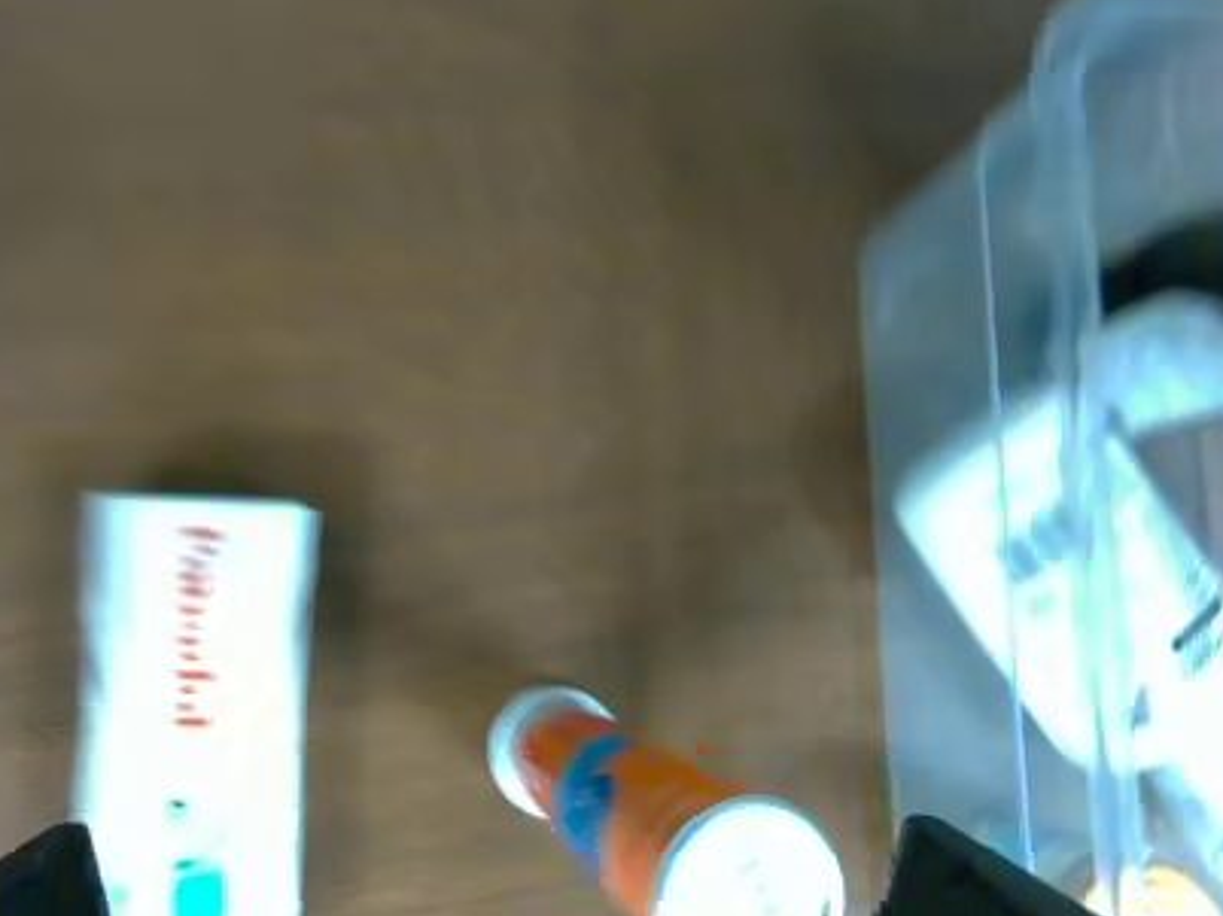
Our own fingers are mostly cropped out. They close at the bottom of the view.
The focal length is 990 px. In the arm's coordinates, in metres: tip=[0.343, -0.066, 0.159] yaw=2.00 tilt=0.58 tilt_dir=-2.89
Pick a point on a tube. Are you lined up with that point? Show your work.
Tube: pixel (670, 844)
Going straight down, the gripper lands at: (424, 723)
Offset right in the image ≈ 0.028 m
Offset up in the image ≈ -0.005 m
Image right, in the arm's axes = (cos(yaw), sin(yaw)) = (cos(2.00), sin(2.00)) = (-0.416, 0.909)
Image up, in the arm's axes = (-sin(yaw), cos(yaw)) = (-0.909, -0.416)
Move = offset right × image right + offset up × image up = 0.028 × (-0.416, 0.909) + (-0.005) × (-0.909, -0.416) = (-0.007, 0.028) m
Goal = tip + move = (0.343, -0.066) + (-0.007, 0.028) = (0.336, -0.038) m
Length of the move = √((-0.007)² + 0.028²) = 0.029 m
Lined up (within 0.02 m)? 0.029 ≥ 0.02, so no
